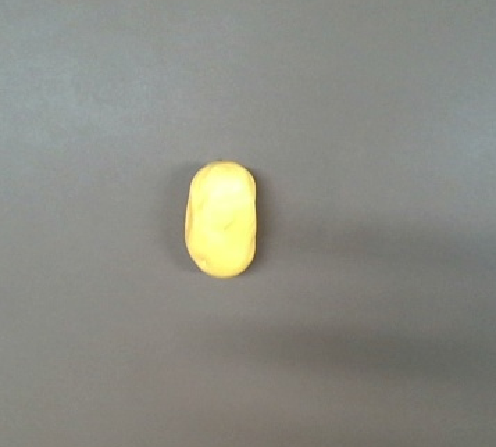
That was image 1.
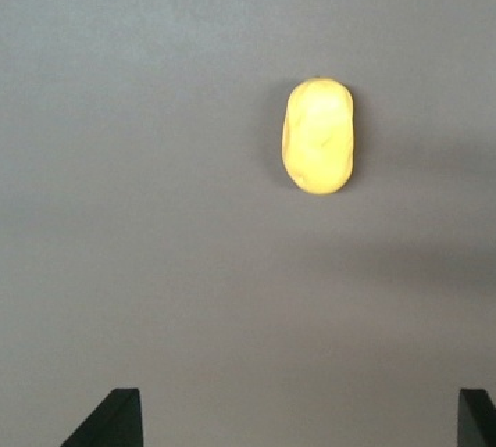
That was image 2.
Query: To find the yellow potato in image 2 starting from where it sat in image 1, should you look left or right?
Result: right
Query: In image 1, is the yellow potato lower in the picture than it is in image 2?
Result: yes
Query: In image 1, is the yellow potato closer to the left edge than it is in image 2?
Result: yes
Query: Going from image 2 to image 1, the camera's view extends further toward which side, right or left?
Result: right
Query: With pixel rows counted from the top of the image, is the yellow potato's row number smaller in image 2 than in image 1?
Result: yes
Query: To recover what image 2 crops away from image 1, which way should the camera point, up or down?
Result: up
